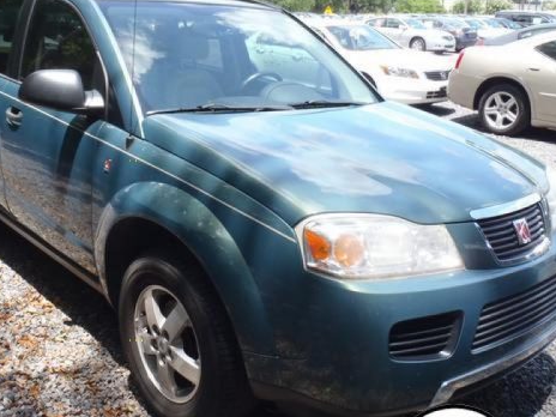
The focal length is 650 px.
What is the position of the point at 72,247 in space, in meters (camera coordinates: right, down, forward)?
(-1.00, 0.19, 3.19)

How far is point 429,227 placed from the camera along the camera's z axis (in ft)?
7.25

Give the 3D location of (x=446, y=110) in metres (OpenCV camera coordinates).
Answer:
(2.85, -1.65, 11.09)

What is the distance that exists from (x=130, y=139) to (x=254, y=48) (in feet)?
3.66

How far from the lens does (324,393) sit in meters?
2.14

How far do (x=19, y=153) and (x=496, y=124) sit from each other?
7.19 meters

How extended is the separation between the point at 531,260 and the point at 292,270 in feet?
3.09

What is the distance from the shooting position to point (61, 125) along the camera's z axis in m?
3.11

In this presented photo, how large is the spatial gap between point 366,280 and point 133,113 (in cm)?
128

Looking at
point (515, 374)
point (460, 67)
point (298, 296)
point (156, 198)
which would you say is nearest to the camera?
point (298, 296)

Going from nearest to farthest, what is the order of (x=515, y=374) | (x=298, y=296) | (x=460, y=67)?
(x=298, y=296) < (x=515, y=374) < (x=460, y=67)

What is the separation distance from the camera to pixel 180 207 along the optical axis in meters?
2.39

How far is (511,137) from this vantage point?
29.3 ft

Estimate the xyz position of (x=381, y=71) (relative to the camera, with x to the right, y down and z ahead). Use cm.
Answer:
(156, -207, 988)

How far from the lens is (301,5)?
6.69 meters

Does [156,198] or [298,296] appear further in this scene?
[156,198]

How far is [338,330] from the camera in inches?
80.8

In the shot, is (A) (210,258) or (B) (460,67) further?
(B) (460,67)

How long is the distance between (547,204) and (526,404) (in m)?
0.95

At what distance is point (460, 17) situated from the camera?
3246 centimetres

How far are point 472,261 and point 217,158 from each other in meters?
0.97

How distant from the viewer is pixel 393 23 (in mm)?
26005
